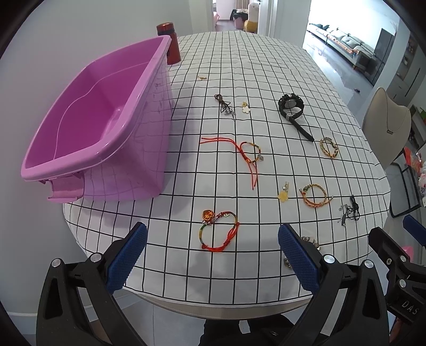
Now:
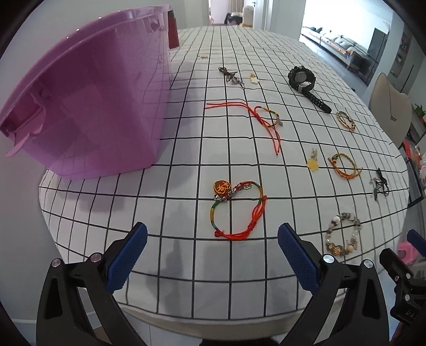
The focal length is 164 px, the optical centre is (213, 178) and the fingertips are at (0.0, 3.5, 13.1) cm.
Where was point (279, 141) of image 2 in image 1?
[256, 176]
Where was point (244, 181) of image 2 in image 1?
[224, 211]
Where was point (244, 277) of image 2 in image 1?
[220, 277]
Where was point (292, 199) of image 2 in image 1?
[260, 225]
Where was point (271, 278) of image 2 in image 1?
[239, 279]
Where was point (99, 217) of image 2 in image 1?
[121, 231]
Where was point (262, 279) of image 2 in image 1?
[232, 278]
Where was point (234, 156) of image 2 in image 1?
[219, 190]
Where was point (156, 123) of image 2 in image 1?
[160, 157]
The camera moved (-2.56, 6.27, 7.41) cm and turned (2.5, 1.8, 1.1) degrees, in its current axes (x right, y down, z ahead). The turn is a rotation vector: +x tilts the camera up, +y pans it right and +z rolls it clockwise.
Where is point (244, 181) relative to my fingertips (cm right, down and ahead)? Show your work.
Same point in image 1: (224, 211)
Lens distortion: small
Corrected for the turn = (224, 211) rotated by (-2.5, -1.8, -1.1) degrees = (220, 218)
Shift in y = 218 - 181 = 37 px
Pixels from centre = 218 - 178 = 40 px
Depth = (focal length · move down - pixels from centre · move ahead) / shift = (164 · 6.27 - 40 · 7.41) / 37 = (1028.28 - 296.4) / 37 = 731.88 / 37 = 19.8 cm
Right of the camera = (x - centre x) · depth / focal length = (244 - 213) · 19.8 / 164 = 3.7 cm
Down from the camera = (y - centre y) · depth / focal length = (181 - 178) · 19.8 / 164 = 0.4 cm
Offset = (right, down, depth) - fingertips = (3.7, 0.4, 19.8) - (0.0, 3.5, 13.1) = (3.7, -3.1, 6.7) cm
Between the fingers? no
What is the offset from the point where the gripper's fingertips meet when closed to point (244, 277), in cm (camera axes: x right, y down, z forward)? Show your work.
Same point in image 1: (220, 277)
Lens distortion: too large to triangulate
Depth by eye ≈ 14.6 cm
Right of the camera ≈ 3.3 cm
Down from the camera ≈ 10.4 cm
Offset = (right, down, depth) - fingertips = (3.3, 10.4, 14.6) - (0.0, 3.5, 13.1) = (3.3, 6.9, 1.5) cm
Between the fingers? no
